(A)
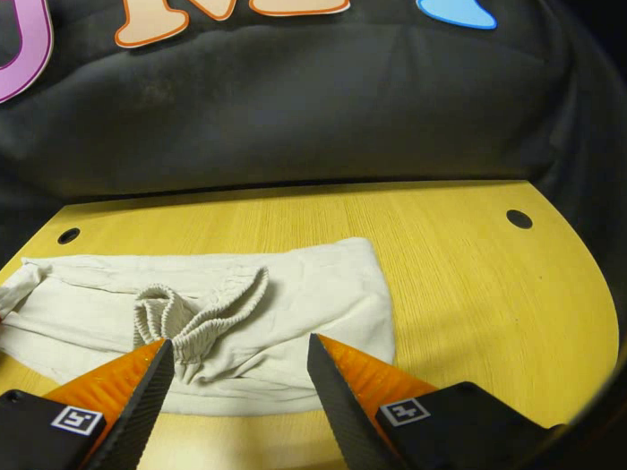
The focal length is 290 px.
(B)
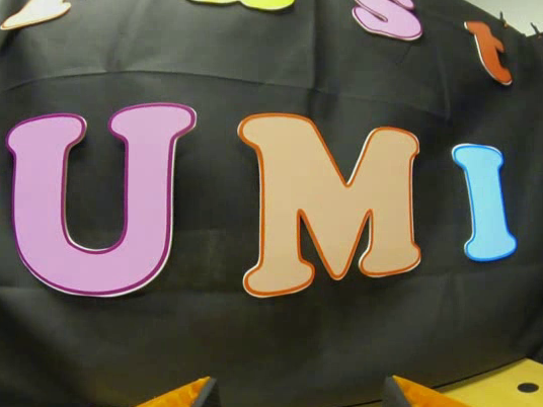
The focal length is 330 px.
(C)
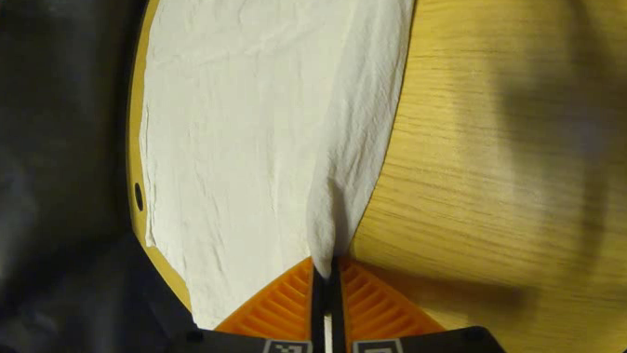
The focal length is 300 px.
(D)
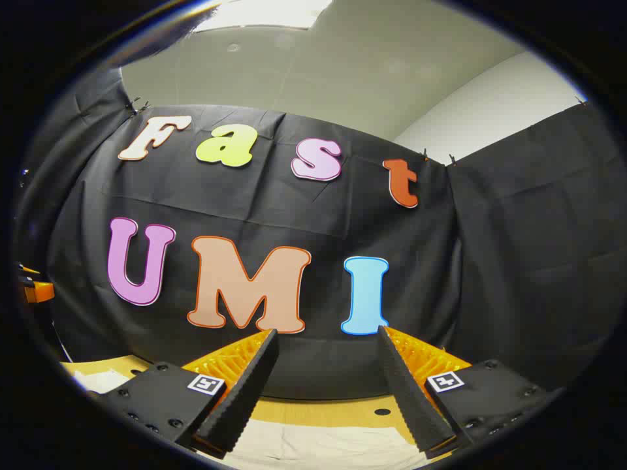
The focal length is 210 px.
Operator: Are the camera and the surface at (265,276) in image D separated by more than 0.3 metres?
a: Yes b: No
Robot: a
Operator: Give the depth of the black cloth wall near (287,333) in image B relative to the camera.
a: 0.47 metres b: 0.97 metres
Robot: a
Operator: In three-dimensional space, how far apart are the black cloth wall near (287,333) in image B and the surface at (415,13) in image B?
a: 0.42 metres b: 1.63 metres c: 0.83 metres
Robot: c
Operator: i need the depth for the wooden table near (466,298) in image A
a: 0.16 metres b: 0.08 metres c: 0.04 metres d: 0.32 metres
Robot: d
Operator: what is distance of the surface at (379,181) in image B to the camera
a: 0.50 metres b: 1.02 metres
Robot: a
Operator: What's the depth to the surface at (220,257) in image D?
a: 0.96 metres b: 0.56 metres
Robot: b
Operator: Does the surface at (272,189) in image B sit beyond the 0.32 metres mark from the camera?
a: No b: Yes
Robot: b
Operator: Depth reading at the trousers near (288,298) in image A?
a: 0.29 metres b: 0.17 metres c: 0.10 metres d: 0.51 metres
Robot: a
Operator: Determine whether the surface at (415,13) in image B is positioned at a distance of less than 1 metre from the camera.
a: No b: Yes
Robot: b
